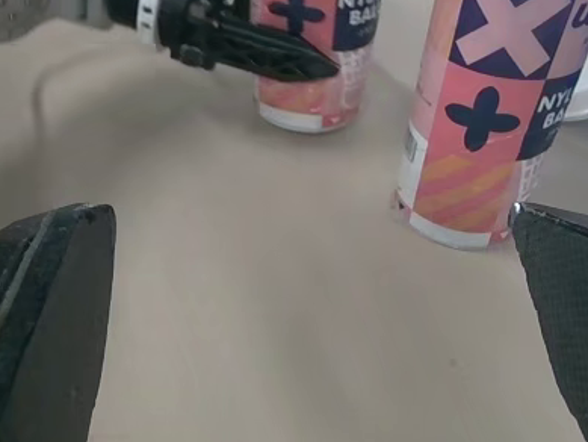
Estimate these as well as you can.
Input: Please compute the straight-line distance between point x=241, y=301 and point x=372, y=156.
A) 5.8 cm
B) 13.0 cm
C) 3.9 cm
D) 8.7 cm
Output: B
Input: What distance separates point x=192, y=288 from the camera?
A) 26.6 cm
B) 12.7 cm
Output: A
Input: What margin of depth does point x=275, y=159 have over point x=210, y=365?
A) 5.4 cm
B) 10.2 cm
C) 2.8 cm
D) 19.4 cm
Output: B
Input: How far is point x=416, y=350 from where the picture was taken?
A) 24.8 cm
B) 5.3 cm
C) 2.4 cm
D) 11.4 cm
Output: A
